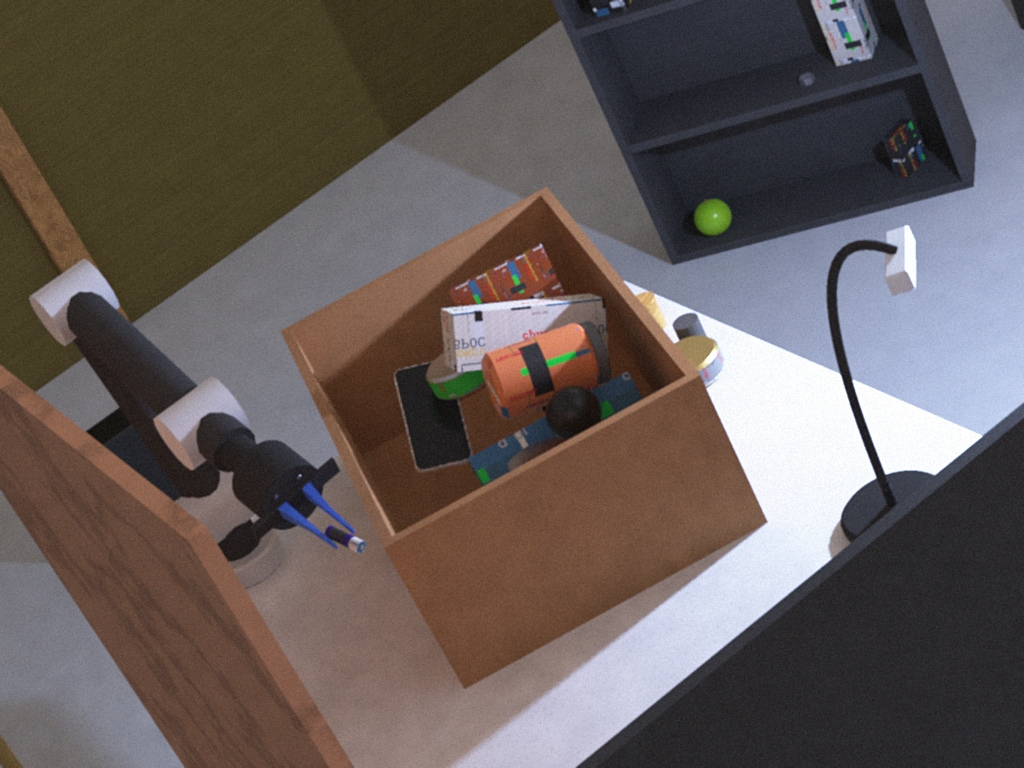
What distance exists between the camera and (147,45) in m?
5.538

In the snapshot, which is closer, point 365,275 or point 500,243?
point 500,243

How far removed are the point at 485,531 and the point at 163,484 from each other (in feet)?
6.866

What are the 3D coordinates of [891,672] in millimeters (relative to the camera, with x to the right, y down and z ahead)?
(403, 306, 2614)

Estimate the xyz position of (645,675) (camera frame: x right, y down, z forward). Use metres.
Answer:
(0.147, 0.321, 2.715)

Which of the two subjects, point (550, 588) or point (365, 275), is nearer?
point (550, 588)

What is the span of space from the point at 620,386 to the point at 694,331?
0.840ft

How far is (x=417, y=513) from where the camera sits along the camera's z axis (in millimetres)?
3163

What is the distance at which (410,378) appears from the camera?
317.2cm

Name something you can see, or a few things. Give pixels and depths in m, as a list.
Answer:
- box (512, 325): 2.999 m
- battery (345, 539): 2.690 m

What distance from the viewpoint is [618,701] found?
8.853 ft

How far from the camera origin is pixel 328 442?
4.894m

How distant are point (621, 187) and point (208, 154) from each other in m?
1.038

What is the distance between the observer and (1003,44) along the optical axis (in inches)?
199.49

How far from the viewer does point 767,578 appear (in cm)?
276.4

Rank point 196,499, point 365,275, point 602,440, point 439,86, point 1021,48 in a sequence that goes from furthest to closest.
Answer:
point 439,86
point 365,275
point 1021,48
point 196,499
point 602,440

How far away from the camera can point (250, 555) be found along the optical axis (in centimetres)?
318.5

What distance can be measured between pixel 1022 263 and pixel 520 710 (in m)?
1.959
